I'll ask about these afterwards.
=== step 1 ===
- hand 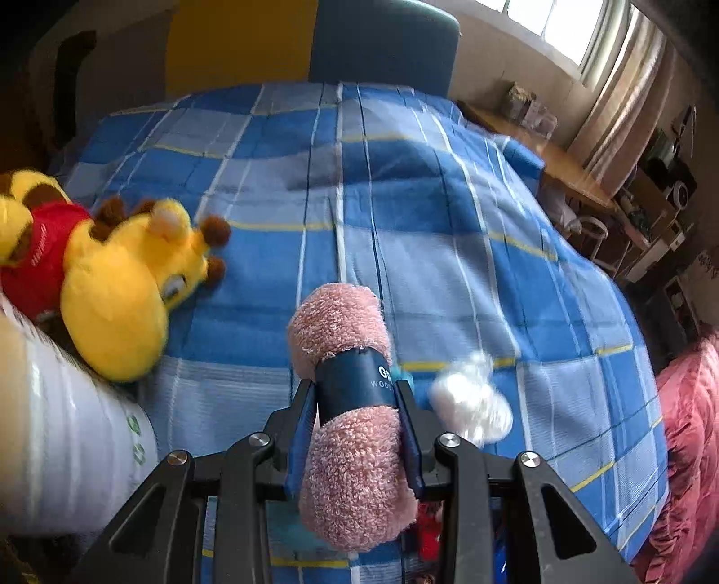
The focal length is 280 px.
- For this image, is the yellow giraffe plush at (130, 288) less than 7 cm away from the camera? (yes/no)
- No
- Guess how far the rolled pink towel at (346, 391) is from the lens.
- 10 cm
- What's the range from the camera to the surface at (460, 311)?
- 26 cm
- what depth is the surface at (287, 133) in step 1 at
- 37 cm
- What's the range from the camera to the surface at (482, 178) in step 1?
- 34 cm
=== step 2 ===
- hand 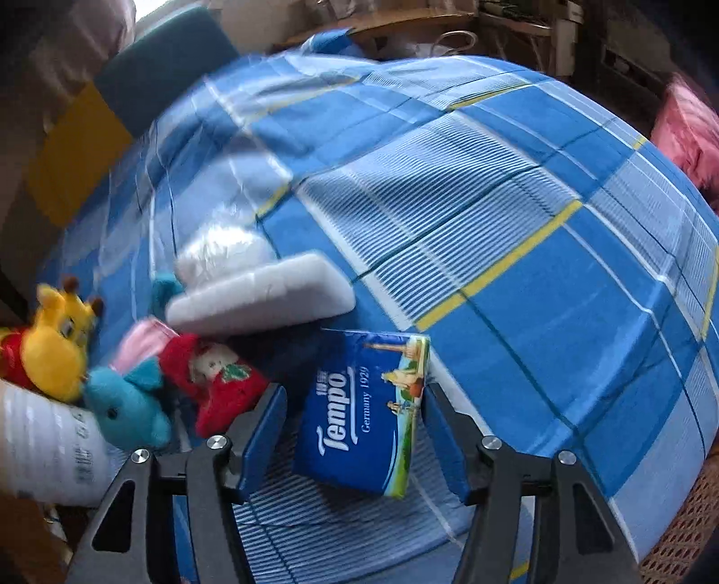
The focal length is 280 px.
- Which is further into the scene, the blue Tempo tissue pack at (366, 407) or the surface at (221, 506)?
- The blue Tempo tissue pack at (366, 407)
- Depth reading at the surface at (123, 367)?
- 16 cm
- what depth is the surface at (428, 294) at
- 15 cm
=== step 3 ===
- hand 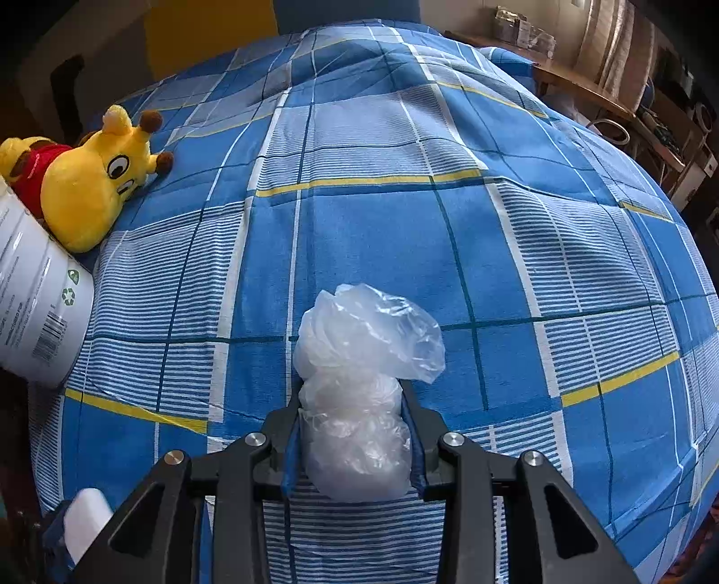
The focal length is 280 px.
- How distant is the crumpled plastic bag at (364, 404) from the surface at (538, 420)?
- 9 cm
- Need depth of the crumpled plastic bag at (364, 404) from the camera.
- 9 cm
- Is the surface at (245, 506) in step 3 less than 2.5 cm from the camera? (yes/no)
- No
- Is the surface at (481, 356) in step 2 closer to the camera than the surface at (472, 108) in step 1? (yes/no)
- Yes
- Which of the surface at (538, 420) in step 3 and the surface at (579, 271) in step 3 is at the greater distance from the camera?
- The surface at (579, 271) in step 3
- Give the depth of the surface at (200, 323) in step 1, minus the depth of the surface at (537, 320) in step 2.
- 8 cm
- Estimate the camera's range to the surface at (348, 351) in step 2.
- 13 cm
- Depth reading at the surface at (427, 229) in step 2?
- 17 cm
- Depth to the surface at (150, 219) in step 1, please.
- 14 cm
